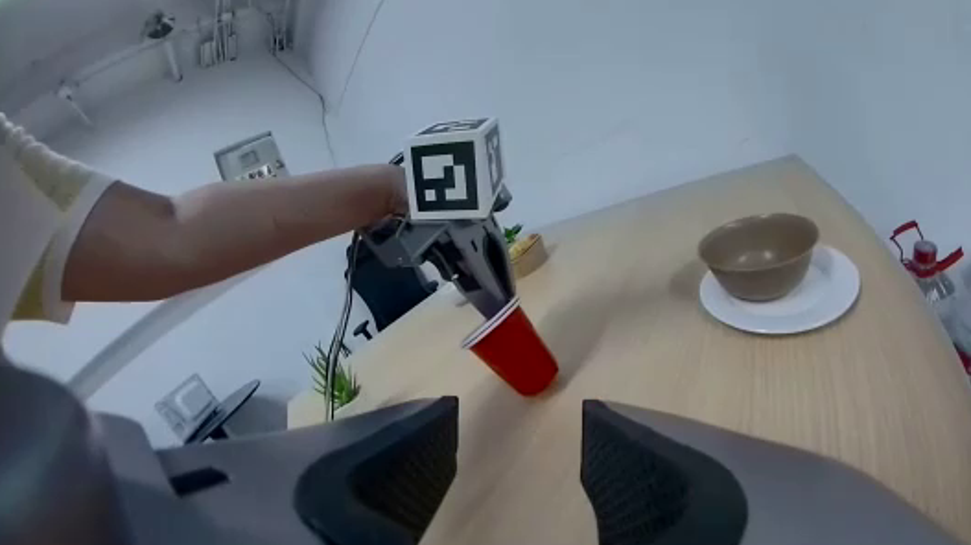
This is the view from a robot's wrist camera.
1. So how far away from us is the cup @ (x=520, y=350) in this picture?
~0.247 m
2. Can you tell whether the cup @ (x=520, y=350) is broader than 0.07 m? (yes/no)
no
3. At what distance from the camera does the counter @ (x=669, y=361) appear?
~0.218 m
